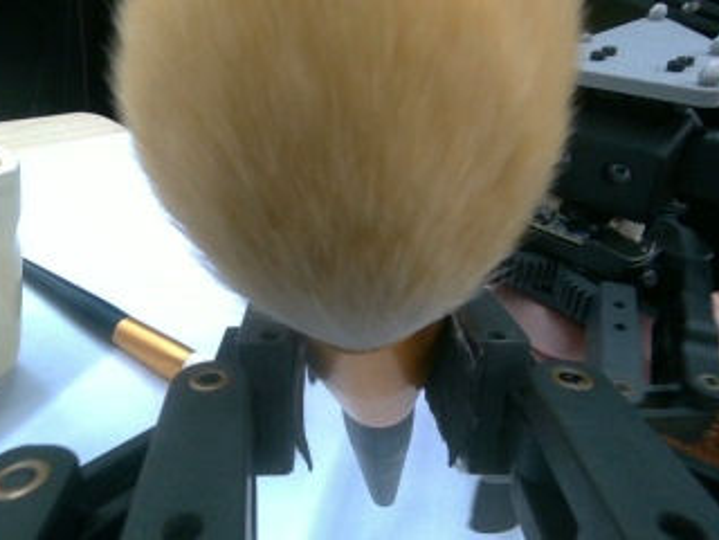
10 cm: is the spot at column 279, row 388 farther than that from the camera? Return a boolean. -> False
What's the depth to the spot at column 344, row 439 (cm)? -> 26.3 cm.
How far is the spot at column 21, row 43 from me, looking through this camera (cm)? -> 106.2 cm.
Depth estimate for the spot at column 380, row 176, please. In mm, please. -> 49 mm.
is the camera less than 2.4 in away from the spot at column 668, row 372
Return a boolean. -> False
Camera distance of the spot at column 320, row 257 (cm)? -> 5.4 cm.
